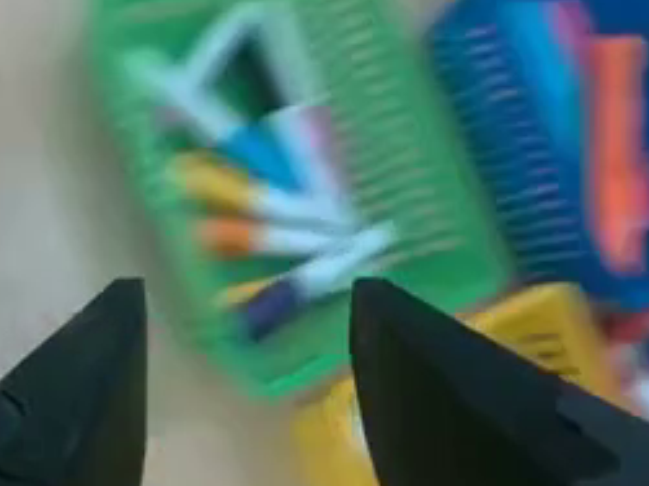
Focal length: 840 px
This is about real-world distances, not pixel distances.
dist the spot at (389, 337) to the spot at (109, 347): 3.0 centimetres
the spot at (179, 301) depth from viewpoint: 31.0 centimetres
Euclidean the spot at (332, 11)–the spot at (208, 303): 13.6 centimetres
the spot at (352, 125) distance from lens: 34.0 centimetres
